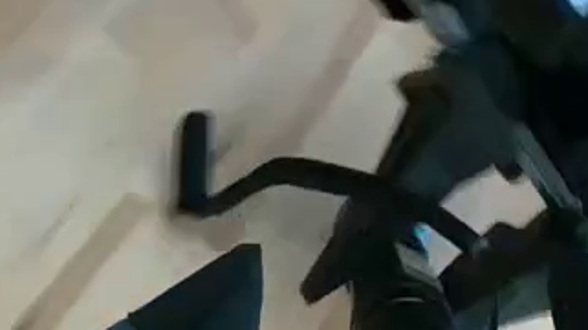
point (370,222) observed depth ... 16.4 cm.
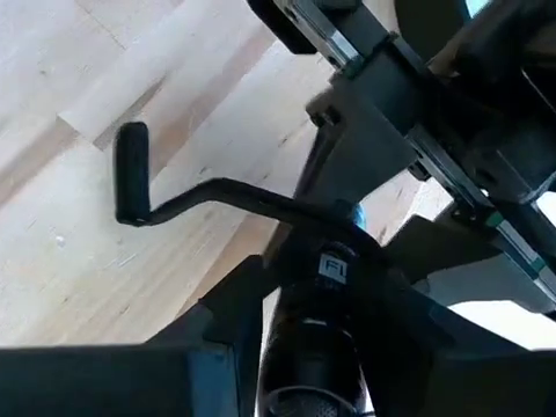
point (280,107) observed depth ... 19.6 cm.
